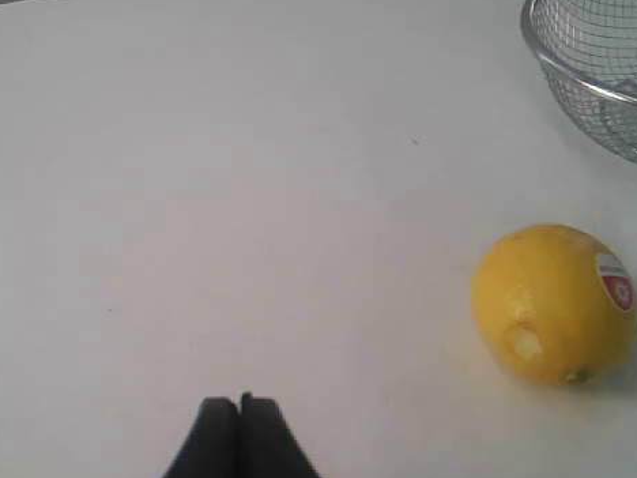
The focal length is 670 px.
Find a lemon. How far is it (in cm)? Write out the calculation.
Position in the image: (553, 297)
Edges: (518, 232), (591, 378)
Apparent span = √((591 - 518)² + (378 - 232)²) = 163 px
Physical span ≈ 6.1 cm
Distance = focal length · physical span / apparent span = 670 · 6.1 / 163 = 25.1 cm
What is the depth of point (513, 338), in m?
0.250
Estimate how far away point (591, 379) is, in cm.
24.5
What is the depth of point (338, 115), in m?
0.431
